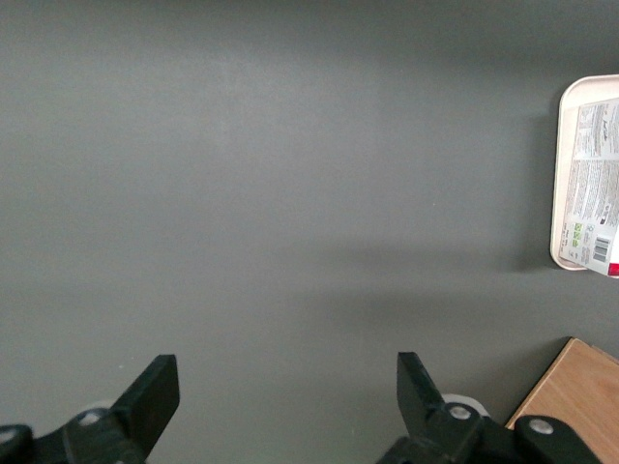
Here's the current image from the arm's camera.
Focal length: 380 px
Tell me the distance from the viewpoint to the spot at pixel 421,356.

587 mm

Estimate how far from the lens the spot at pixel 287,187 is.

536 mm

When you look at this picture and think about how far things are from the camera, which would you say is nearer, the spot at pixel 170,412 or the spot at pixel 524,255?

The spot at pixel 170,412

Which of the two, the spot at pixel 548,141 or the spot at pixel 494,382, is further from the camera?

The spot at pixel 494,382

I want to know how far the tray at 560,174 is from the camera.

524 mm

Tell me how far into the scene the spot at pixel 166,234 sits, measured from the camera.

555 mm

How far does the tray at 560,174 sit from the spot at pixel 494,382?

333 mm

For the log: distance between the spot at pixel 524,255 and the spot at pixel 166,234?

530 mm

